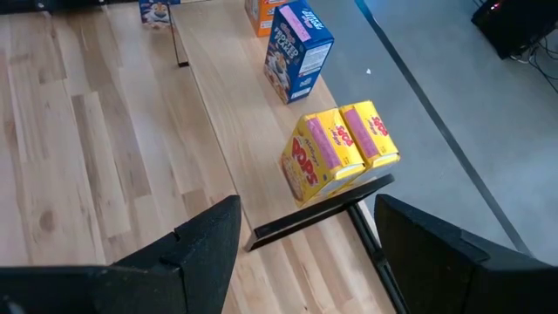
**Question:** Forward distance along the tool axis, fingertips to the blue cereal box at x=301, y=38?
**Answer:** Approximately 26.0 cm.

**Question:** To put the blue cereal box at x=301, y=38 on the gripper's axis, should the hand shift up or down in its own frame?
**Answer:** Up.

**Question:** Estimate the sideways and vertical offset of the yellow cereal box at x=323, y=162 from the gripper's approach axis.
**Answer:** 2.7 cm to the right and 4.8 cm down.

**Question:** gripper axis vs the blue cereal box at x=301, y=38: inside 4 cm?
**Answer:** No.

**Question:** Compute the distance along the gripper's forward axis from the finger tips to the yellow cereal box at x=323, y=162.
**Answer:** Approximately 16.4 cm.

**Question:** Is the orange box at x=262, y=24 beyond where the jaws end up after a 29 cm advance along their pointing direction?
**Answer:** Yes.

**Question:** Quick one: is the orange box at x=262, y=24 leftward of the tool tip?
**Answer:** Yes.

